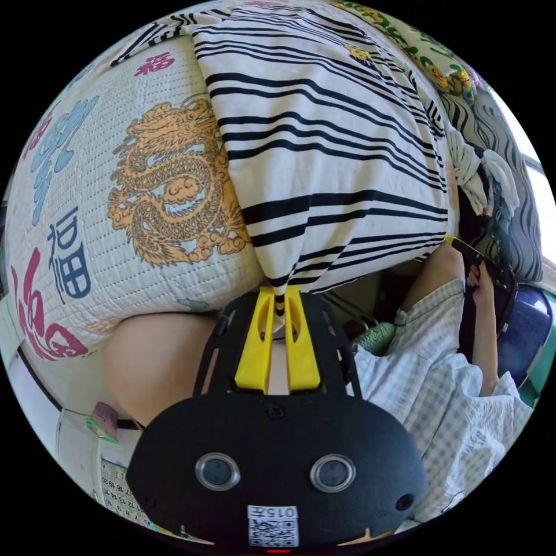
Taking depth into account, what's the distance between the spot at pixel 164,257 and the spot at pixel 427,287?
about 0.619 m
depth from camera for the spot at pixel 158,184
about 0.107 m
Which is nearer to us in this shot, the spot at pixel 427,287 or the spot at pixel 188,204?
the spot at pixel 188,204
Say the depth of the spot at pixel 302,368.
about 0.067 m
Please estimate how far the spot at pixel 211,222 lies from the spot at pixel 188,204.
about 0.028 m
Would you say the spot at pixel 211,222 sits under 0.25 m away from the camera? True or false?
true
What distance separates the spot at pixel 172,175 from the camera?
about 0.110 m
